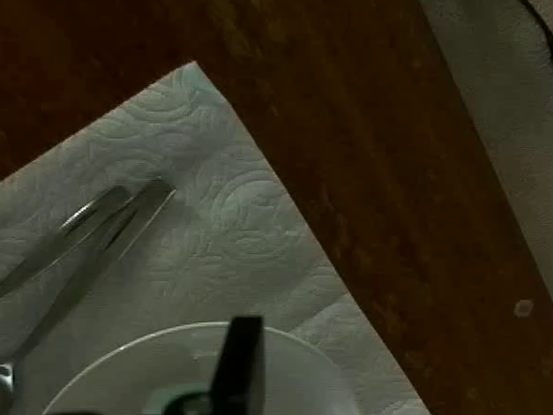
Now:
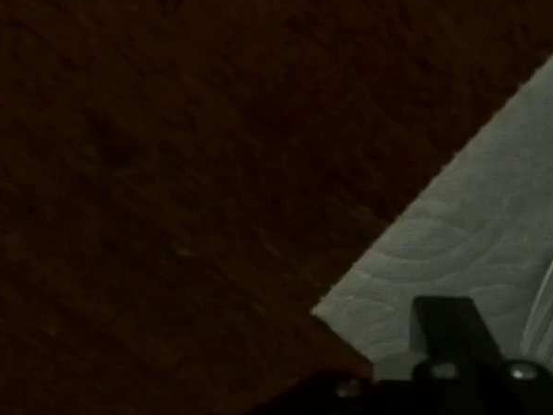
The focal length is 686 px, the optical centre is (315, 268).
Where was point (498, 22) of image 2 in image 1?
out of view
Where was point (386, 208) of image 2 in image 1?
out of view
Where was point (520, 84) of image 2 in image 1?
out of view
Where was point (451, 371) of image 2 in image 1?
on the gripper
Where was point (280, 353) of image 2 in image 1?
out of view
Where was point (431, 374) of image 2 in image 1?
on the gripper
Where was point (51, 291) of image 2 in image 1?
out of view
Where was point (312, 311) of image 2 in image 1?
out of view
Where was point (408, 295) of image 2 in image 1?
out of view
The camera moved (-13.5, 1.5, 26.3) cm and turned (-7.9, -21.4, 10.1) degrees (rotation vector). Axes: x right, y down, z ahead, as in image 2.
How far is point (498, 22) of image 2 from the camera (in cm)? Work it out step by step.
Same point in image 1: out of view, so can't triangulate
Depth ≈ 15.1 cm
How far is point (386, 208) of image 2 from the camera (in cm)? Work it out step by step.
Same point in image 1: out of view, so can't triangulate
Depth ≈ 17.1 cm
